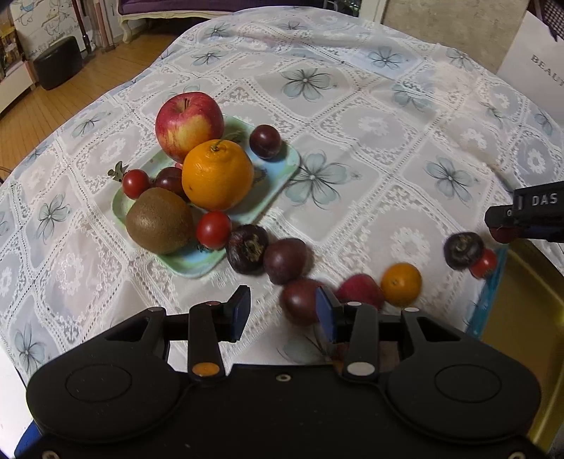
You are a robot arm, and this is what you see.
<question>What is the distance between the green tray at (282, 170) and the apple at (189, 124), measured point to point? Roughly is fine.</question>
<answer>11 centimeters</answer>
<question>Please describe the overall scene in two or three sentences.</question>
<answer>A table covered with a pale, floral-patterned cloth holds an assortment of round fruits, some gathered on a light green dish and others lying loose on the cloth. A black robotic gripper extends from the bottom of the view, and part of another black device is visible at the right edge near a blue-edged container. A wooden floor can be seen in the upper left background.</answer>
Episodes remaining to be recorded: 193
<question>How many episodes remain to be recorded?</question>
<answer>193 episodes</answer>
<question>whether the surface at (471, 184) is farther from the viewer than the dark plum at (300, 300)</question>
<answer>yep</answer>
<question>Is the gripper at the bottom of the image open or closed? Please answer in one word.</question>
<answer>Open</answer>
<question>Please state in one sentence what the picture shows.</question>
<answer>The picture shows a black gripper above a patterned tablecloth on which various fruits are arranged, some of them on a light green dish.</answer>
